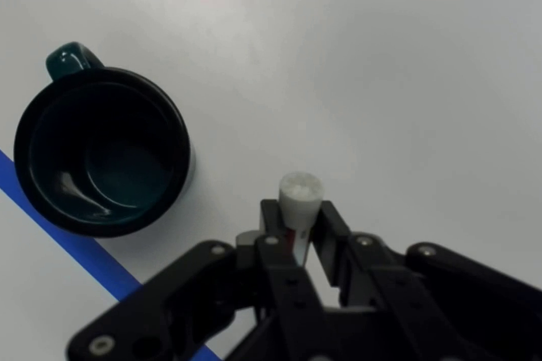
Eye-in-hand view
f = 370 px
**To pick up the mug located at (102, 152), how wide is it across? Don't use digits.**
Ten centimetres

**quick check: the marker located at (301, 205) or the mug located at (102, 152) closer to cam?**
The marker

